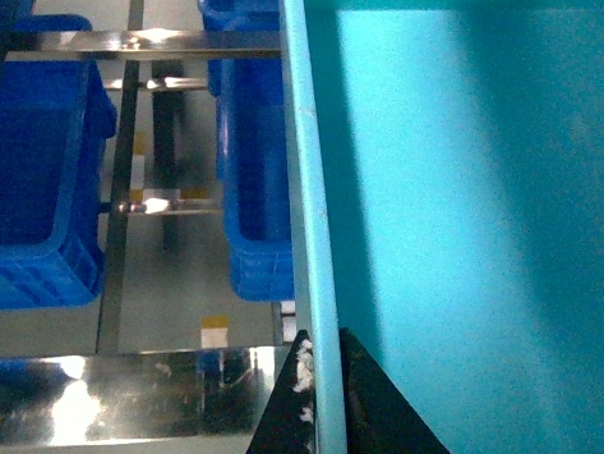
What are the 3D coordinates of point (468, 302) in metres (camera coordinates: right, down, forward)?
(0.058, 0.026, 0.182)

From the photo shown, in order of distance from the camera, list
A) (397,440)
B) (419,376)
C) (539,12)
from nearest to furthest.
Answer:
1. (397,440)
2. (419,376)
3. (539,12)

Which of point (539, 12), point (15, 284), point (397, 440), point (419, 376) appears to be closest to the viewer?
point (397, 440)

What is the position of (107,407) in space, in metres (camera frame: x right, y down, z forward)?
(-0.078, 0.073, 0.203)

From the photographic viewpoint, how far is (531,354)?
179 mm

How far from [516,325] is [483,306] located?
0.013 meters

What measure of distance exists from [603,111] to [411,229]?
102 mm

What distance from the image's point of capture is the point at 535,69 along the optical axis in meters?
0.223

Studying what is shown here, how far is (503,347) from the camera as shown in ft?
0.585

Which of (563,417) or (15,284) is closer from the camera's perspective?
(563,417)

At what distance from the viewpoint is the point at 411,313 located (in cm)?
17.8

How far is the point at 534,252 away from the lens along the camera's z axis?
0.193m

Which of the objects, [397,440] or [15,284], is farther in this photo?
[15,284]

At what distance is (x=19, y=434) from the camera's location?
0.198m

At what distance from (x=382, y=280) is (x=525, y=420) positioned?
64 mm

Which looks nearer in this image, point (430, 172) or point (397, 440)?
point (397, 440)

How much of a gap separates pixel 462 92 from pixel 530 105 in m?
0.029

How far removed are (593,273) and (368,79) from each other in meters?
0.112

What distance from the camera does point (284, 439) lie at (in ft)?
0.223

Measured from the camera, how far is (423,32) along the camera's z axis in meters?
0.223

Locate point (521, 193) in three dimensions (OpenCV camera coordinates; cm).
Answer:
(8.4, -1.3, 20.1)

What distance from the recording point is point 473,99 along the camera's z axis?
214 millimetres

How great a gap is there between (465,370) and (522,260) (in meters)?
0.048
